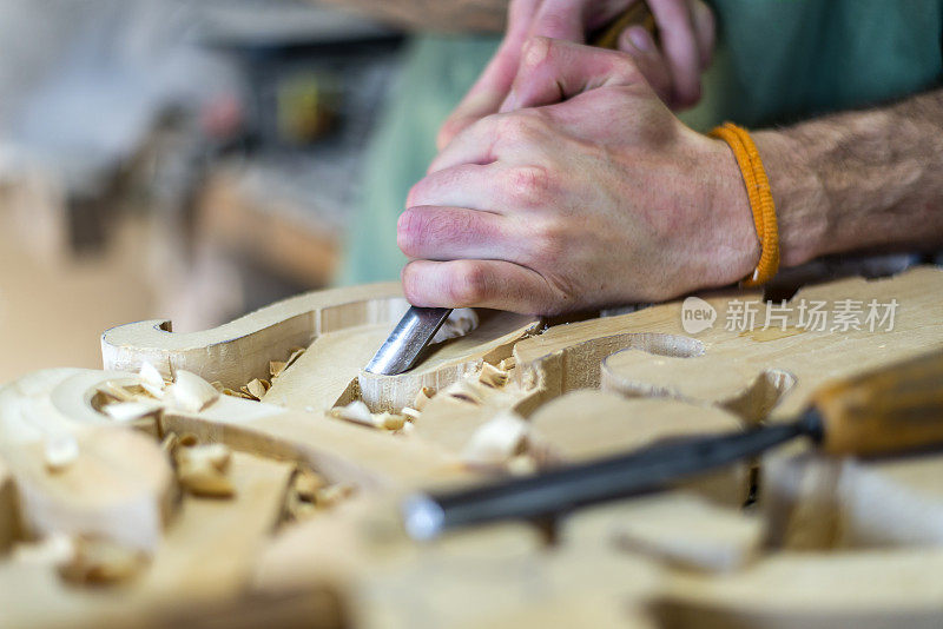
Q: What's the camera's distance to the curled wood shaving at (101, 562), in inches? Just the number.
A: 12.5
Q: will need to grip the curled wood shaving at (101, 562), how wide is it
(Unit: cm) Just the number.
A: 1.3
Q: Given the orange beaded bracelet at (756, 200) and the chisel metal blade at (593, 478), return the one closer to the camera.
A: chisel metal blade
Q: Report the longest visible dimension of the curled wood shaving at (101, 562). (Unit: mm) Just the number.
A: 25
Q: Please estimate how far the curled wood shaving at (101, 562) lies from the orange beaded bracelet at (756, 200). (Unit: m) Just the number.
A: 0.309
